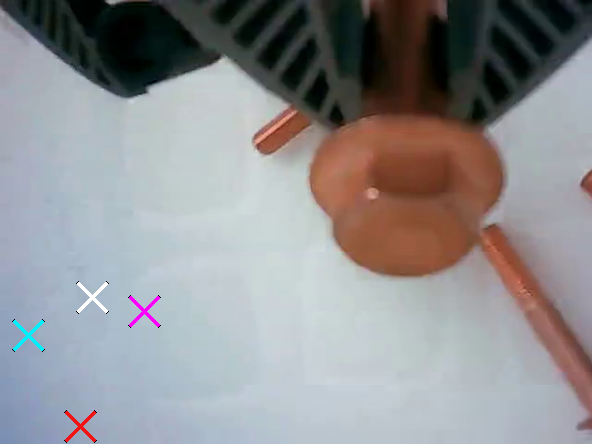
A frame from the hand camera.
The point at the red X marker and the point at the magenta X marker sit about 82 millimetres from each other.
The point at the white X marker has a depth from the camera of 266 millimetres.
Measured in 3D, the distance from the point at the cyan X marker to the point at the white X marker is 42 millimetres.
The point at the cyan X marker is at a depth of 257 millimetres.
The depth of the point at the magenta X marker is 275 millimetres.
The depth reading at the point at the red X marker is 268 millimetres.
